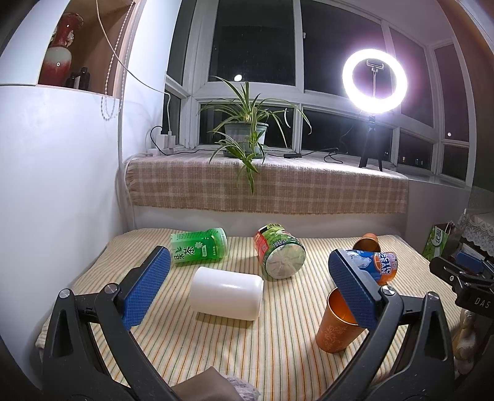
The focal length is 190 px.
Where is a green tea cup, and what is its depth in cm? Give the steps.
Pixel: (199, 250)
Edge pixels: (197, 231), (201, 260)
Span in pixels = √((201 − 197)² + (260 − 231)²) = 29 px
True span ≈ 6.0 cm
Depth = focal length × true span / span in pixels = 190 × 6.0 / 29 = 39.3 cm
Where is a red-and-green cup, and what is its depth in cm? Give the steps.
Pixel: (279, 251)
Edge pixels: (257, 256), (302, 244)
Span in pixels = √((302 − 257)² + (256 − 244)²) = 47 px
True span ≈ 8.6 cm
Depth = focal length × true span / span in pixels = 190 × 8.6 / 47 = 34.8 cm
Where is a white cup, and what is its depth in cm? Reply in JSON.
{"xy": [227, 293], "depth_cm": 22.5}
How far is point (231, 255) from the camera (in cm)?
41.6
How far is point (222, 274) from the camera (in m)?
0.249
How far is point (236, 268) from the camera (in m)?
0.371
